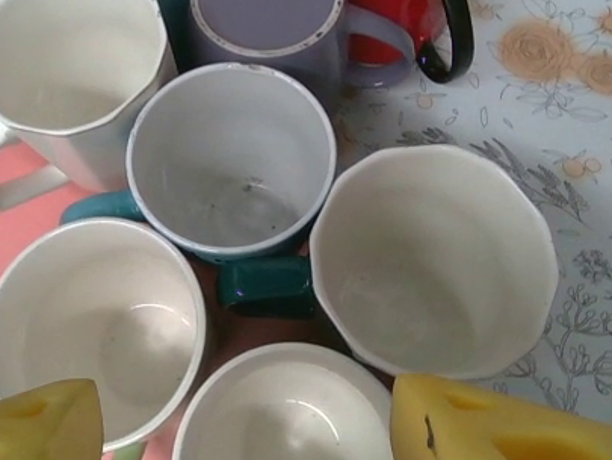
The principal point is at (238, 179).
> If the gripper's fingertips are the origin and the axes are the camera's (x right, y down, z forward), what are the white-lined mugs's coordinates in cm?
(-0.5, -4.6, 20.5)
